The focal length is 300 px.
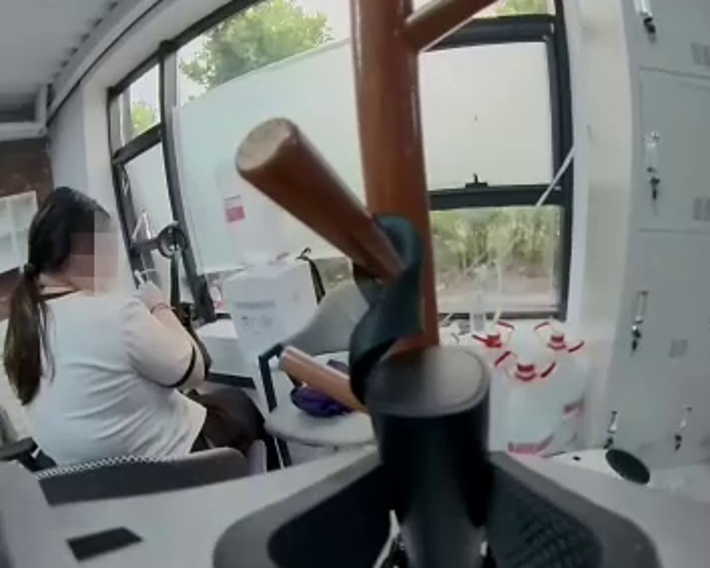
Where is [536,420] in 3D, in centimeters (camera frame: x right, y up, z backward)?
(65.4, -51.7, -92.1)

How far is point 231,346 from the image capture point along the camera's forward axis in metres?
2.077

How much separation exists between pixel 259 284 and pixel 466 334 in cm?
101.3

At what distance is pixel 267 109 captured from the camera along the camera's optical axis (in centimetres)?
180.6

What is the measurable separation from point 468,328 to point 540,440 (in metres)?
0.702

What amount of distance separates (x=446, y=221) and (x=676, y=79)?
123.3cm

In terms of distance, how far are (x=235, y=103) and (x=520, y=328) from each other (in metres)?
2.174

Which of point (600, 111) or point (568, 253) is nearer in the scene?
point (600, 111)

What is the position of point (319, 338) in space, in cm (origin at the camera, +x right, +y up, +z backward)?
(-14.8, -22.2, -127.3)

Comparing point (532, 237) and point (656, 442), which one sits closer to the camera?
point (656, 442)

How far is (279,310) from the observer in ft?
4.394

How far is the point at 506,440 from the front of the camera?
990mm

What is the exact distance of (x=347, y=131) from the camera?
5.335 ft

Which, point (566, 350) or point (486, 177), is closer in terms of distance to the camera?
point (566, 350)

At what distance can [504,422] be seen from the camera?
97.6cm

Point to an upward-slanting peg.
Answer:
(309, 201)

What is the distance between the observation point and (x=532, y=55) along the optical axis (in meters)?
1.106

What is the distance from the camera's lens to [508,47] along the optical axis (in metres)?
1.145
